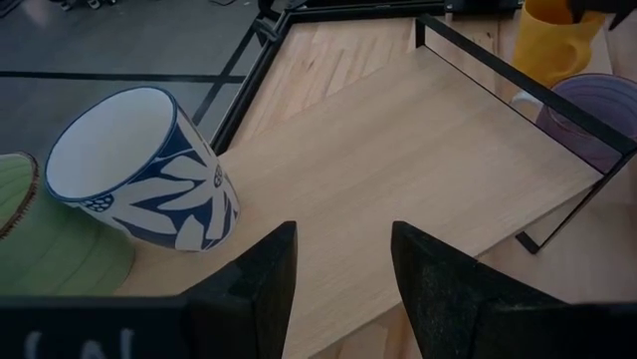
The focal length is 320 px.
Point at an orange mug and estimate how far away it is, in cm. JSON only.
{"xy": [551, 54], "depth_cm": 39.6}
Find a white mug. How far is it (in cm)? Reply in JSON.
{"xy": [133, 170], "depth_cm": 16.6}
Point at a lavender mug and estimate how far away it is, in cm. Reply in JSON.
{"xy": [600, 93], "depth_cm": 32.0}
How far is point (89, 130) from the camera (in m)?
0.196
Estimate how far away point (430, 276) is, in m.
0.078
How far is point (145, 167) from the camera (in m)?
0.166
